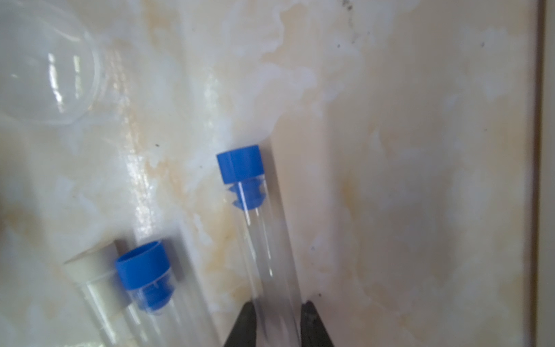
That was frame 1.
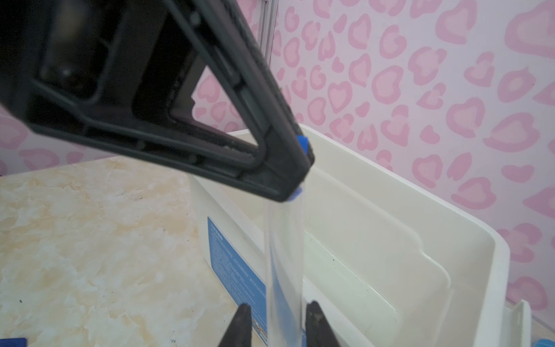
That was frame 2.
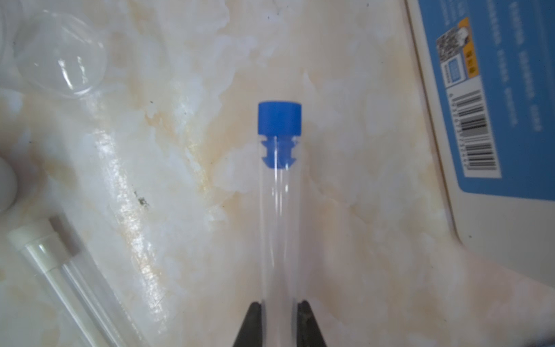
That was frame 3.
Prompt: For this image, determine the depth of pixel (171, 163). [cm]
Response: 12.3 centimetres

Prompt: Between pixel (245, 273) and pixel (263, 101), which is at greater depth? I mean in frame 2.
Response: Pixel (245, 273)

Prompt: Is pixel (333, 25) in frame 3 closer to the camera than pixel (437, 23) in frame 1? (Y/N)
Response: N

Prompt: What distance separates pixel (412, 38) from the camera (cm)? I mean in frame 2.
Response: 46.3 centimetres

